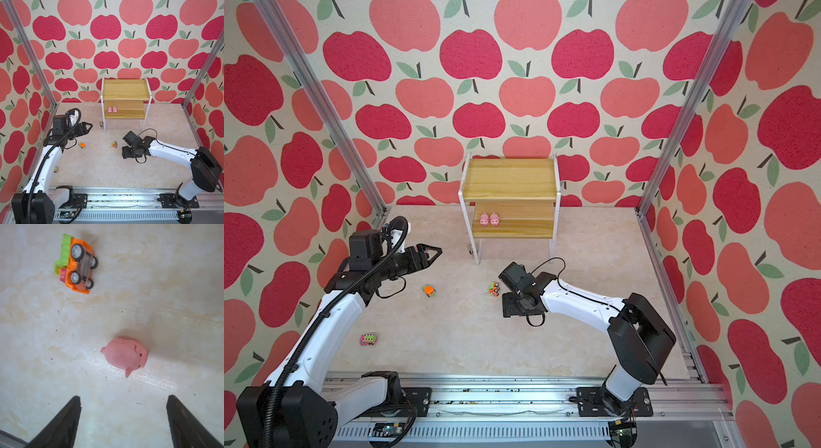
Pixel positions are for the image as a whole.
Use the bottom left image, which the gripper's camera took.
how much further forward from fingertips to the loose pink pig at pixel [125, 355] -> 0.042 metres
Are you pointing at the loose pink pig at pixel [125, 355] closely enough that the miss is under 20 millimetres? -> Yes
